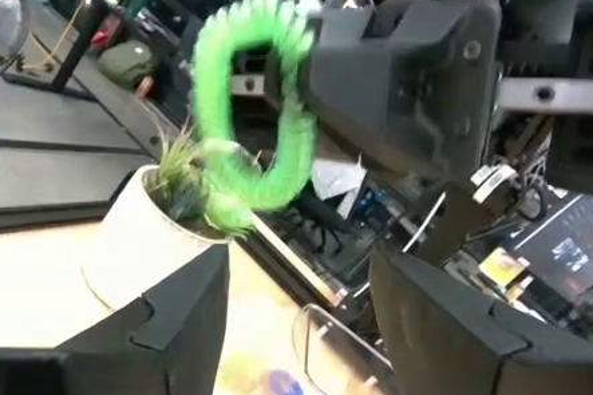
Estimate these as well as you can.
How far away from the fingertips is the green spring keychain at (249, 113)? Tell me briefly. 2.0 inches in a straight line.
